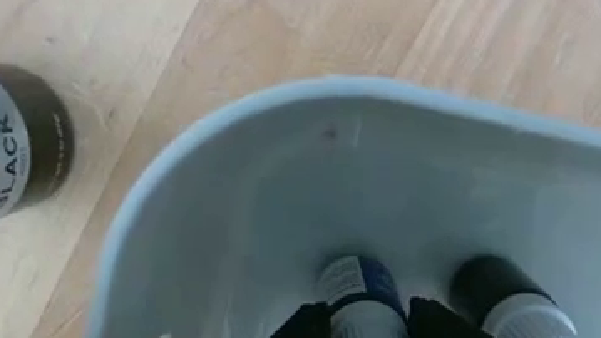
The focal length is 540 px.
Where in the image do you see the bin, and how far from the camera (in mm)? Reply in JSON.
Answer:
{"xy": [275, 164], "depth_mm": 131}

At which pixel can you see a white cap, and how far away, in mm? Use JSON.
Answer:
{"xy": [529, 315], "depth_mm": 105}

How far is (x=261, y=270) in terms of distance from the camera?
0.14m

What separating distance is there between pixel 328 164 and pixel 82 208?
0.06m

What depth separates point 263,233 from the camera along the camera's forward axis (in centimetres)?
13.4

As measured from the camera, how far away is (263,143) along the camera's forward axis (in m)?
0.13

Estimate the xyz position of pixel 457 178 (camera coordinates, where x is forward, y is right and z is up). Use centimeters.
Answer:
(13.1, 3.8, -0.2)

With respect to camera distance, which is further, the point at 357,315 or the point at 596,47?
the point at 596,47

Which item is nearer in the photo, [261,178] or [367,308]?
[367,308]

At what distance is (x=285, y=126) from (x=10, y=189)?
59 millimetres

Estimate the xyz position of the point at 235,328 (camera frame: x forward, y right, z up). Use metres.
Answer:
(0.138, -0.017, -0.041)

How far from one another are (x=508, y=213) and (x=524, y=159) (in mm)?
14

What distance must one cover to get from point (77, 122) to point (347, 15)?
0.07m

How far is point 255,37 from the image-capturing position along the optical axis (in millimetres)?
132

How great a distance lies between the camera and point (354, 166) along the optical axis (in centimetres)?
13.1

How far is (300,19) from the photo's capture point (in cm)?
13.1

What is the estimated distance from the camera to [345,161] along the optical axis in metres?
0.13

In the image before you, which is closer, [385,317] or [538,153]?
[385,317]

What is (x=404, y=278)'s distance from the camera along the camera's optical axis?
13.5 cm
